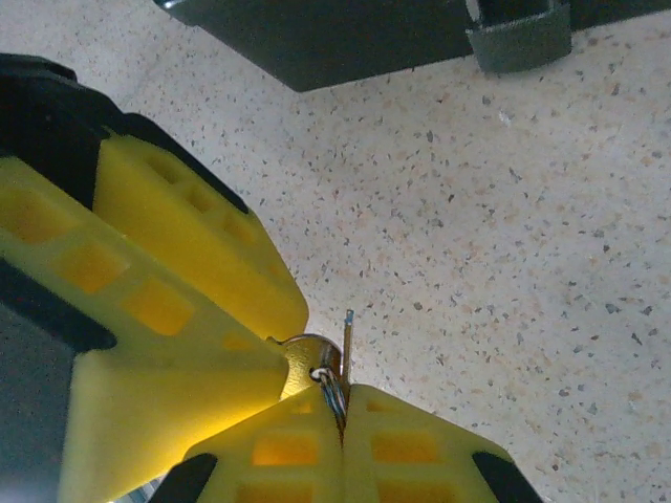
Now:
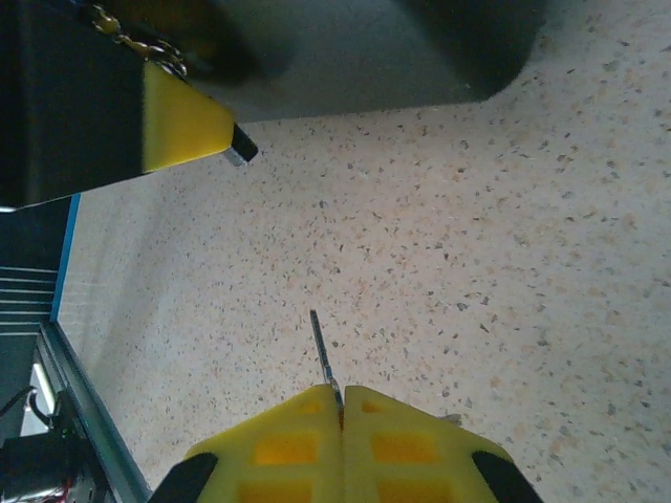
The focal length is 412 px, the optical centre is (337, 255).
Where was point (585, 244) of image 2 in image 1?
out of view
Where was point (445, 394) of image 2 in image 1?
[562, 393]
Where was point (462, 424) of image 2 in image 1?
[578, 428]
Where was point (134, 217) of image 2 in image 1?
[100, 68]
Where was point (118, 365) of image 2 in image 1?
hidden
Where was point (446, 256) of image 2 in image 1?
[605, 248]
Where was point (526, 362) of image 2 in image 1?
out of view
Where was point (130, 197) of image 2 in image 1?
[94, 38]
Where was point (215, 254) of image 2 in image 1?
[240, 153]
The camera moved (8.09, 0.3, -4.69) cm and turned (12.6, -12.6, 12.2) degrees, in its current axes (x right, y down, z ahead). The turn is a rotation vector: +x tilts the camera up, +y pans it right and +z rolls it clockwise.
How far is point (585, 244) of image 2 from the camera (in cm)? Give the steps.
Match in image 1: out of view, so can't triangulate
Depth by eye ≈ 13.2 cm
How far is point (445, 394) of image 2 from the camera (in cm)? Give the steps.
Match in image 1: (562, 393)
Lens distortion: small
With the camera's turn undone = (562, 393) rotated by (-12.6, 12.6, -12.2) degrees = (777, 461)
Disparity in x = 777 - 445 = 332 px
Pixels from centre = 777 - 337 = 440 px
Depth = (focal length × move right - pixels from centre × move ahead) / disparity = (412 × 8.09 - 440 × (-4.69)) / 332 = (3333.08 - (-2063.6)) / 332 = 5396.68 / 332 = 16.3 cm
